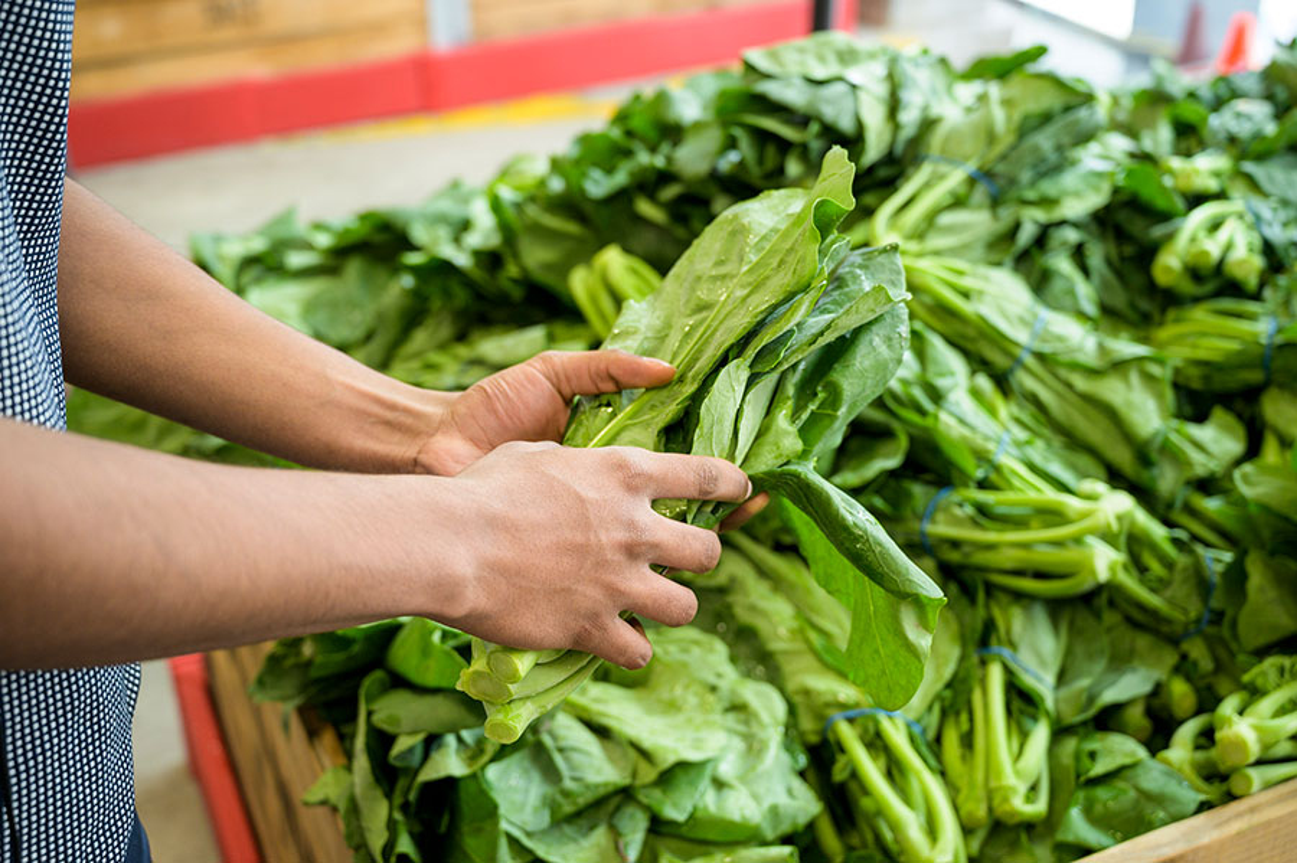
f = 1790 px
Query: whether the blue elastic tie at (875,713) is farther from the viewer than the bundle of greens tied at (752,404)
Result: Yes.
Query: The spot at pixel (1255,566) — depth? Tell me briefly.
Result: Close to 1095 mm.
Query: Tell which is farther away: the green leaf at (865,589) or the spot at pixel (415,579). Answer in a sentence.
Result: The green leaf at (865,589) is more distant.
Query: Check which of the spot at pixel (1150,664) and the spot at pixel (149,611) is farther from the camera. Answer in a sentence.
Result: The spot at pixel (1150,664) is the more distant one.
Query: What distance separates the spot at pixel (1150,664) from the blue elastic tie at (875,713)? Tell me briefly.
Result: About 192 mm.
